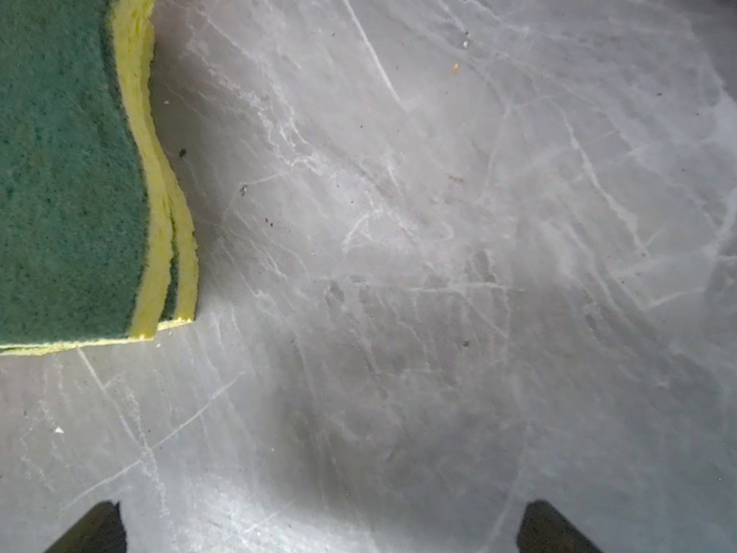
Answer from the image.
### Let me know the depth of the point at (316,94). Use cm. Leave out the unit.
16.1

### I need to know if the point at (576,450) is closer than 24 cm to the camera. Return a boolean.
true

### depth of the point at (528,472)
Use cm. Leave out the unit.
14.2

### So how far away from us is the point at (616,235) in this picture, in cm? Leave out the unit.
15.2

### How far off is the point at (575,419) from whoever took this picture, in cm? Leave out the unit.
14.4

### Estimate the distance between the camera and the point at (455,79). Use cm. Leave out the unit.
16.0

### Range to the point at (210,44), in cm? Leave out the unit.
16.5

